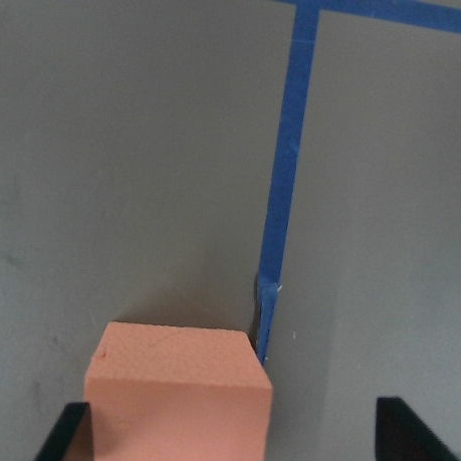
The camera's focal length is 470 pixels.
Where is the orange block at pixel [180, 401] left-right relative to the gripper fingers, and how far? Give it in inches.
Left 0.6 inches.
